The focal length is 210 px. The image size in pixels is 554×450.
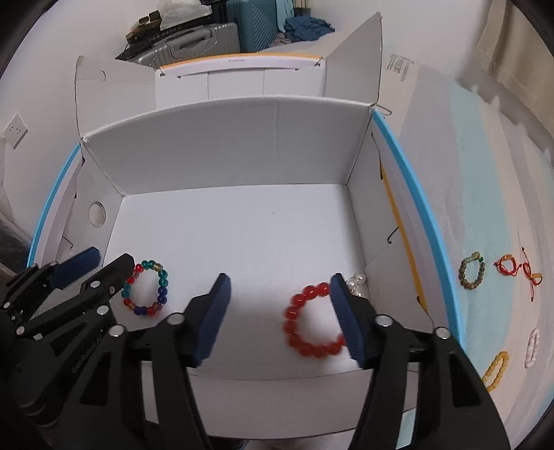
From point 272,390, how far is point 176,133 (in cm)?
27.4

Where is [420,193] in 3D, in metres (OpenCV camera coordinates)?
(0.093, -0.022, 0.123)

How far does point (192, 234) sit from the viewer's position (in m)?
0.234

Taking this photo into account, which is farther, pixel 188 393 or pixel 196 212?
pixel 196 212

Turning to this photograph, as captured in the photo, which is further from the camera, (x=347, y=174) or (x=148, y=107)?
(x=148, y=107)

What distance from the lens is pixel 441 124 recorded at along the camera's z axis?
16.18 inches

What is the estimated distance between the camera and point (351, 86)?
0.747 ft

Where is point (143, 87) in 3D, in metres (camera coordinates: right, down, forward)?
(-0.266, -0.264, 0.277)

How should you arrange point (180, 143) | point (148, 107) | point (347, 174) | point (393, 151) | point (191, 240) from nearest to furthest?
point (393, 151) → point (180, 143) → point (191, 240) → point (347, 174) → point (148, 107)

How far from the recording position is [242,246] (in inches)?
9.01

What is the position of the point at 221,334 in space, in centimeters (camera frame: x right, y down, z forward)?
(-6.1, 10.7, 18.3)

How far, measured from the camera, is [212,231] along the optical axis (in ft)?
0.776

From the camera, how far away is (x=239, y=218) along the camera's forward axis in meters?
0.245

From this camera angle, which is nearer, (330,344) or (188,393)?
(188,393)

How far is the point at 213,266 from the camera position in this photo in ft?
0.711

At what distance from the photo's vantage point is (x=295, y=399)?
0.153 m

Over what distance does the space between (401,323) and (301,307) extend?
97 mm

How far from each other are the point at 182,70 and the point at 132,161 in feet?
0.833

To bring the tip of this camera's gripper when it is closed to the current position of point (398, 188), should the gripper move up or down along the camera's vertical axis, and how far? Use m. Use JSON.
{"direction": "up", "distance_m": 0.065}

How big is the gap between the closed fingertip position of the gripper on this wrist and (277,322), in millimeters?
84

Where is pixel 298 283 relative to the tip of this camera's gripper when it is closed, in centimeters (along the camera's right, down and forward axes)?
(1.4, 2.2, 8.2)

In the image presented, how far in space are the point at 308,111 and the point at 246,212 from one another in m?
0.133

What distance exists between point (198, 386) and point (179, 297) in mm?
99

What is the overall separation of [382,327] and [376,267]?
0.439ft

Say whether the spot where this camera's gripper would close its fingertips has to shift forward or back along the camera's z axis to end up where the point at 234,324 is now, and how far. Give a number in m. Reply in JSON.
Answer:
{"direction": "forward", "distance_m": 0.060}

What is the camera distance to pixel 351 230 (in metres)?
0.242

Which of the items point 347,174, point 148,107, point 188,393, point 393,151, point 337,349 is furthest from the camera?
point 148,107
